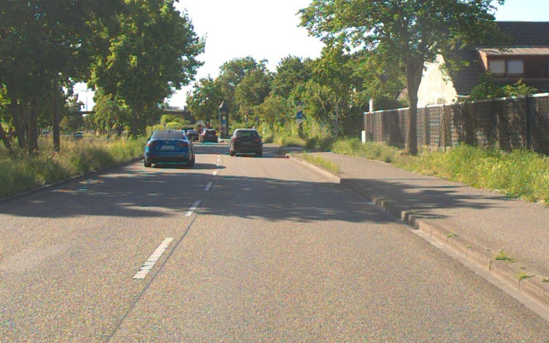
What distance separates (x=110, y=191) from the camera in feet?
66.4

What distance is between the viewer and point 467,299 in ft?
24.9

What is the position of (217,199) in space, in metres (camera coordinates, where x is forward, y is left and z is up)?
(18.03, 1.25, -0.57)

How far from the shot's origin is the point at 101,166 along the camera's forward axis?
28274 millimetres

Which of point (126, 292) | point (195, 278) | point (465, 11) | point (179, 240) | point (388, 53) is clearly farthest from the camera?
point (388, 53)

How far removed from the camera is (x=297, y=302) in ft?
24.2

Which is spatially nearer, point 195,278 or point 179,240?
point 195,278

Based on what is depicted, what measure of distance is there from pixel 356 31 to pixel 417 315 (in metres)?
22.8

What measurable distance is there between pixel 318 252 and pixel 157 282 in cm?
270

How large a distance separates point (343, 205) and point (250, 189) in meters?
4.55

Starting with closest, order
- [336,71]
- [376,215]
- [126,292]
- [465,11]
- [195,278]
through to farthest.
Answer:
[126,292] < [195,278] < [376,215] < [465,11] < [336,71]

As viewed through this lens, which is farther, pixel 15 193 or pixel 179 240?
pixel 15 193

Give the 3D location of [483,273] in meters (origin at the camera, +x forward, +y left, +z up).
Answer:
(8.88, -2.26, -1.05)

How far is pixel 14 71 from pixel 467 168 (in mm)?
12741

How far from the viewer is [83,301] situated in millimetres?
7469

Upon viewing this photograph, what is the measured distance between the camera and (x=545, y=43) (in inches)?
2004

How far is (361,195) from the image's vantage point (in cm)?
1926

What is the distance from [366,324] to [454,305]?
1047 mm

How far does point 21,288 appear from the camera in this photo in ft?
26.0

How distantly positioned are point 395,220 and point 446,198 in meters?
2.44

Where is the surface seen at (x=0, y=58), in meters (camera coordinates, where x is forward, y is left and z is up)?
(22.40, 7.49, 2.95)

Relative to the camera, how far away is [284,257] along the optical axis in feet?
32.6

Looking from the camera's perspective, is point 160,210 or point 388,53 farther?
point 388,53
